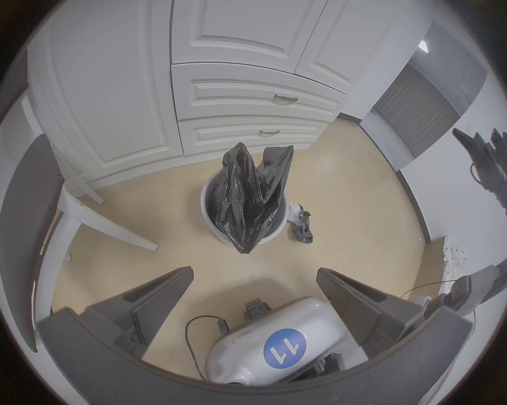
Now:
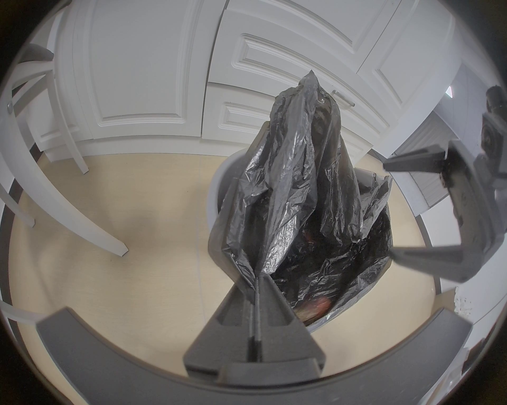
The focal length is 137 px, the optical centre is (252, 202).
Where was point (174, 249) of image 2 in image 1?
[187, 236]
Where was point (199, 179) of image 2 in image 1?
[191, 185]
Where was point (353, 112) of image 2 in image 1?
[299, 104]
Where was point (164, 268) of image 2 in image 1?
[184, 249]
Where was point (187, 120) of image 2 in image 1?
[170, 146]
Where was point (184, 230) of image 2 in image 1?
[191, 222]
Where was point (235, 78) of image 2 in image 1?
[196, 112]
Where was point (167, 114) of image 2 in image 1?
[155, 146]
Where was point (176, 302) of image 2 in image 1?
[197, 267]
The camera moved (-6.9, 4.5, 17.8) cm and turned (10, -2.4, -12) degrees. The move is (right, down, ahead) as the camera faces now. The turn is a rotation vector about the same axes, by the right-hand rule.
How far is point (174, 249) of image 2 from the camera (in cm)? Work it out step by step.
Same point in image 1: (187, 236)
Lens distortion: too large to triangulate
Depth ≈ 29.7 cm
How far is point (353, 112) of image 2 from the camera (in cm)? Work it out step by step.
Same point in image 1: (299, 104)
Lens distortion: too large to triangulate
Depth ≈ 36.9 cm
